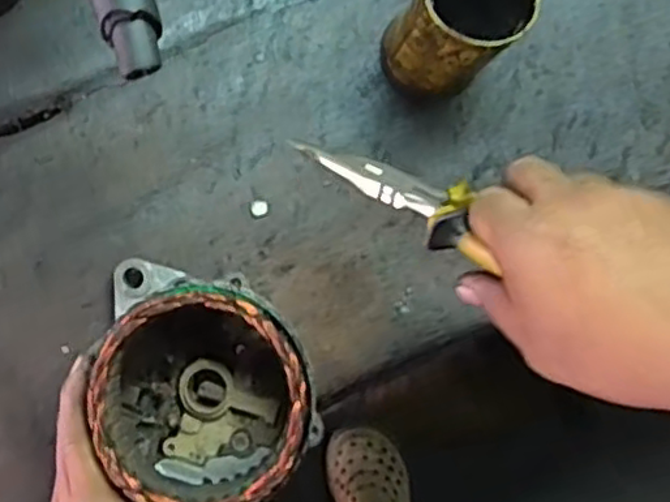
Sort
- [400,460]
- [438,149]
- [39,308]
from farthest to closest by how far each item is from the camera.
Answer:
[400,460] → [438,149] → [39,308]

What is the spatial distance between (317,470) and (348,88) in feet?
2.911

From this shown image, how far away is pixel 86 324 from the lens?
55.4 centimetres

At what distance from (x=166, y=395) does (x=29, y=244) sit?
0.154 metres

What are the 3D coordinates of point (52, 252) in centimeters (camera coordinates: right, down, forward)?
(-21.0, 0.2, 55.2)

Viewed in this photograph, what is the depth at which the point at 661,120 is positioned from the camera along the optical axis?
626 millimetres

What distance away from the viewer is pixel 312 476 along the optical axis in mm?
1334

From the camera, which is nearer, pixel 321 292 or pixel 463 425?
pixel 321 292

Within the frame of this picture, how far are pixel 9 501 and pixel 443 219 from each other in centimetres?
35.2

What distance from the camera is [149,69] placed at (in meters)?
0.333

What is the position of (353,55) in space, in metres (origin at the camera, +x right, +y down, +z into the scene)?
(0.015, -0.154, 0.597)

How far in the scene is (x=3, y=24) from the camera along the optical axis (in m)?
0.553

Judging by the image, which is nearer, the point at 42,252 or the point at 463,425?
the point at 42,252

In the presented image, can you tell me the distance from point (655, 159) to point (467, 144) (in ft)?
0.459

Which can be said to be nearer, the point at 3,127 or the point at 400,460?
the point at 3,127

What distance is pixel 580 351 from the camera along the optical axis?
35.8cm

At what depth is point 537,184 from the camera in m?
0.394

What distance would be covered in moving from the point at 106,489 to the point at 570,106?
1.433 feet

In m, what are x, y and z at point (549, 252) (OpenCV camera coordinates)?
(0.093, -0.001, 0.361)

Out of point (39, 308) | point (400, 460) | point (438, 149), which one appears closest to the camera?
point (39, 308)

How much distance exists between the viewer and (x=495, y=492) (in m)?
1.378

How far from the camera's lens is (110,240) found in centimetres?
56.0

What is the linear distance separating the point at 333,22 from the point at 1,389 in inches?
14.58
